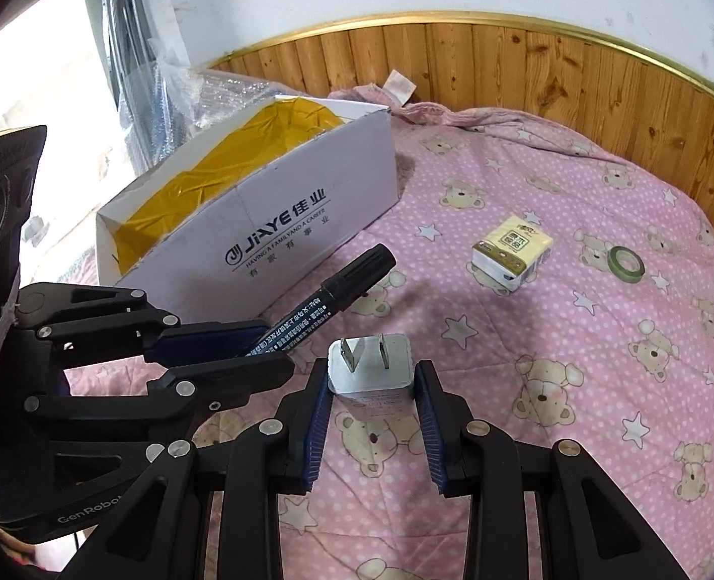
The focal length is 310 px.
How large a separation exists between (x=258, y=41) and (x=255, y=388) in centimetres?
95.0

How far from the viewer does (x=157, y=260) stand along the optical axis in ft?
0.607

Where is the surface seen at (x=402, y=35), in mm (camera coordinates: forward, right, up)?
(421, 77, 465)

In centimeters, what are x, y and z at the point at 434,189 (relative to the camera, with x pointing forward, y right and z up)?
(36.7, 9.7, 12.7)

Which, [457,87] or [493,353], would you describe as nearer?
[493,353]

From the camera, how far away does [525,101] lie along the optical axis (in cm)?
37.5

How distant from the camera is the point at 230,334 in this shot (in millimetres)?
125

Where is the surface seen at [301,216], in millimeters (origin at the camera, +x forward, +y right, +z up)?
(263, -49, 64)

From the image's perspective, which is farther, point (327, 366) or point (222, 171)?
point (222, 171)

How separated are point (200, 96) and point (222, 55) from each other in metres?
0.212

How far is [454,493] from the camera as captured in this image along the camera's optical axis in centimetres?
6.6

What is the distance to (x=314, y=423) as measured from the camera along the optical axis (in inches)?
3.27

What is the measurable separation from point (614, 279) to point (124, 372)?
0.531 m

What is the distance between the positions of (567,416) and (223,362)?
0.222 m

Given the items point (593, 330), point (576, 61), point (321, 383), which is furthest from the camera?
point (576, 61)

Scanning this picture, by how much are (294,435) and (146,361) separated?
0.251ft

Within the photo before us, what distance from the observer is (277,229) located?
253mm

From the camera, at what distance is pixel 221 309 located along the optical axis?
24.5 centimetres

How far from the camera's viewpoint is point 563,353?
8.09 inches

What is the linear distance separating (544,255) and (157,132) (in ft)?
3.841

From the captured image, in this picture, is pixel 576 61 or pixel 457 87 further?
pixel 457 87

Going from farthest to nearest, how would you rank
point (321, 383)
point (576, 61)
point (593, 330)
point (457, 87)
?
point (457, 87)
point (576, 61)
point (593, 330)
point (321, 383)

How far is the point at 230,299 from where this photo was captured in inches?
9.79
